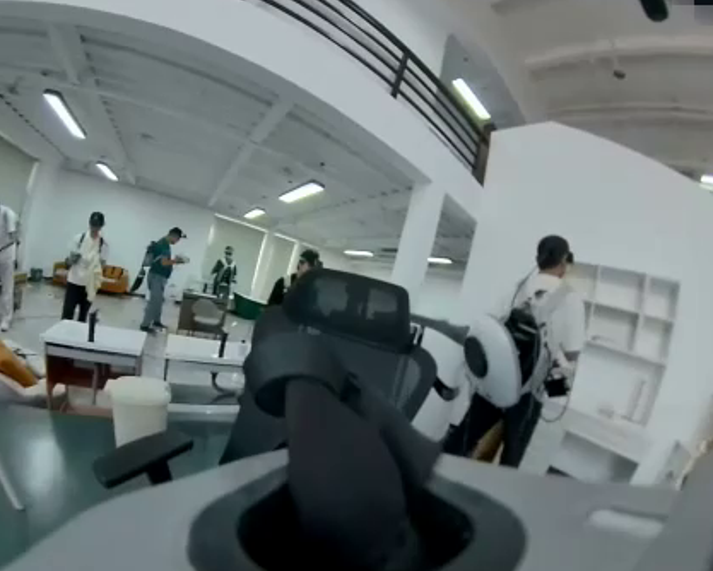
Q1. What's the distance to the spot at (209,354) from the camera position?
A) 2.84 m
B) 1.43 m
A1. B

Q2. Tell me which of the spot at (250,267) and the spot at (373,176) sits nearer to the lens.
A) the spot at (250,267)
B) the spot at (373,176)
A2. B

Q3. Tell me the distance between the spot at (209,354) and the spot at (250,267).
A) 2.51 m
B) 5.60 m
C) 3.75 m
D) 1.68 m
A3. C

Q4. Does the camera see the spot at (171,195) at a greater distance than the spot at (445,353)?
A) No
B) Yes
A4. B

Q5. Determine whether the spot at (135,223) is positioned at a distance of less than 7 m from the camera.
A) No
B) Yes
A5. B

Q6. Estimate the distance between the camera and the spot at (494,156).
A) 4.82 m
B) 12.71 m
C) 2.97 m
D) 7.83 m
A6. C

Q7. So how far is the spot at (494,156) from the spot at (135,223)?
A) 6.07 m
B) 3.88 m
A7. A

